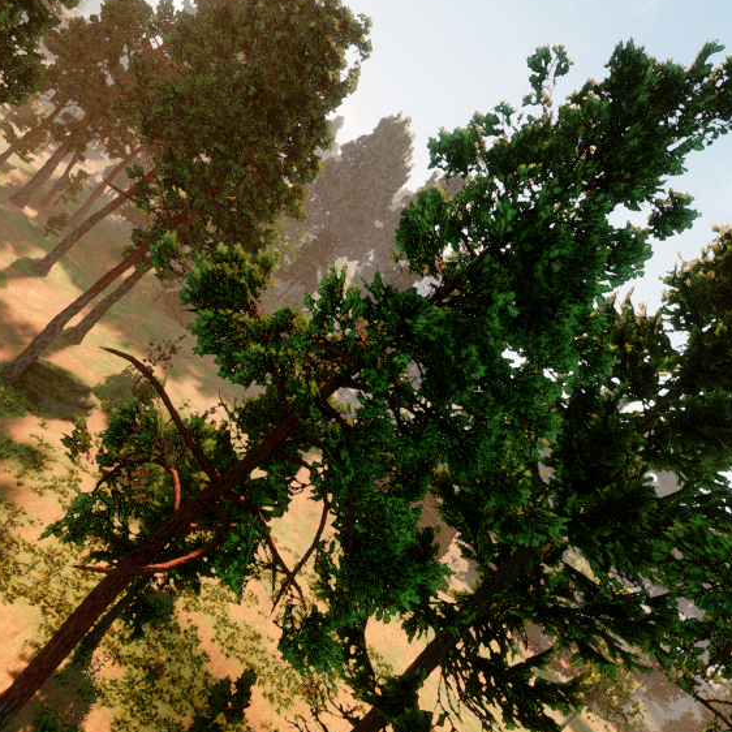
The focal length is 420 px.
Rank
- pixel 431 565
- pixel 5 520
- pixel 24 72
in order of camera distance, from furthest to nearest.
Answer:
pixel 24 72
pixel 5 520
pixel 431 565

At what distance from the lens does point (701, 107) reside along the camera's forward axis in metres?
6.86

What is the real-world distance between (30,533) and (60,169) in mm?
77281

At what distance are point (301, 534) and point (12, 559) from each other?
24.5 meters

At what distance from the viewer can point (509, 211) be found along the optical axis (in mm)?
5904

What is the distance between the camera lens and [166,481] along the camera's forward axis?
1721 cm

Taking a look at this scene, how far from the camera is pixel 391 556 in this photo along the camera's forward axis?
678cm

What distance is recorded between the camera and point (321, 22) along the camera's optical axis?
3186cm

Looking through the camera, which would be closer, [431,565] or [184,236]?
[431,565]

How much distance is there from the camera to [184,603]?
949 inches

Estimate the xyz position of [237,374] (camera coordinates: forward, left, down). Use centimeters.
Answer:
(809, 244, 15)

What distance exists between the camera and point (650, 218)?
922 centimetres

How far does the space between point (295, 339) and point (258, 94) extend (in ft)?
80.1

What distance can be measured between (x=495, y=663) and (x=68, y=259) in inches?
2281

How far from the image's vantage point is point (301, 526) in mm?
40877

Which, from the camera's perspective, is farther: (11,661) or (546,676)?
(546,676)

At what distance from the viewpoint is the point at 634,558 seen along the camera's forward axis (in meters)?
11.0

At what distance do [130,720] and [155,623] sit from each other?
4988 millimetres

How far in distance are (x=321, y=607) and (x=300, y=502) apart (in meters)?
13.1

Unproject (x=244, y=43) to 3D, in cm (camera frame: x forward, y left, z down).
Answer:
(3232, 945, -2521)

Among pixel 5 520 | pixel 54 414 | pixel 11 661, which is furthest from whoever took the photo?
pixel 54 414

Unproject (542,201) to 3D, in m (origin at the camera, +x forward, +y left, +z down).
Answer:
(6.76, -2.95, -2.75)

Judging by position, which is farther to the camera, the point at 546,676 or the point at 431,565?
the point at 546,676
